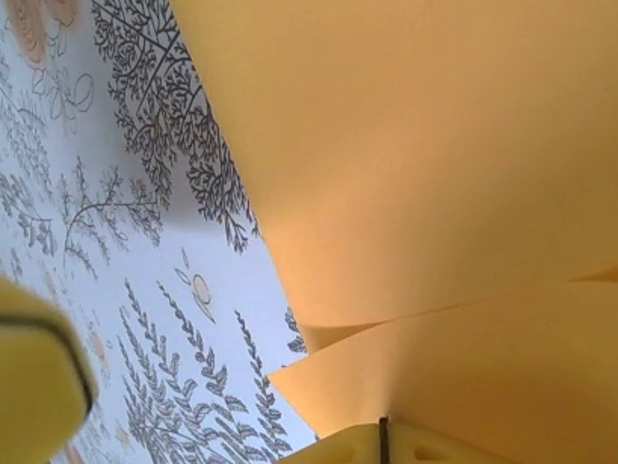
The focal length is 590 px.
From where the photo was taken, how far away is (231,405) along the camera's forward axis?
0.482 ft

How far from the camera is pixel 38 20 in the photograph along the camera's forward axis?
181 millimetres

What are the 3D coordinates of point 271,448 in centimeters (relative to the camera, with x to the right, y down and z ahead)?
(-0.8, 4.9, 13.5)

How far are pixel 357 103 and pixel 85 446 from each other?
1.116 ft

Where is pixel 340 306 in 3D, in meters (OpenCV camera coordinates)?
(0.005, 0.012, 0.094)

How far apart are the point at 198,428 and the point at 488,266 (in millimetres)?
129

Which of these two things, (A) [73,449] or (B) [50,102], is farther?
(A) [73,449]

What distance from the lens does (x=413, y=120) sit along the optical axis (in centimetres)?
6.9

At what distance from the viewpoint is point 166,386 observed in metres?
0.19

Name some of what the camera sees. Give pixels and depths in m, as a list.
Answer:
- paper (525, 123): 0.058 m

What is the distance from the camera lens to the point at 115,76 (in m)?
0.14

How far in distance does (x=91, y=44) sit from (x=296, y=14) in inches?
3.51

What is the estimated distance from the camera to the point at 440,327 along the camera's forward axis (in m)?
0.08

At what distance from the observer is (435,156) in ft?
0.23

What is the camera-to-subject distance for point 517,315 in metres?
0.07

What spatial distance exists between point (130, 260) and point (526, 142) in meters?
0.14

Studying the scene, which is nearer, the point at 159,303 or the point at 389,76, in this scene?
the point at 389,76

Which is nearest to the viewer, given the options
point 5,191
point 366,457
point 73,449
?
point 366,457
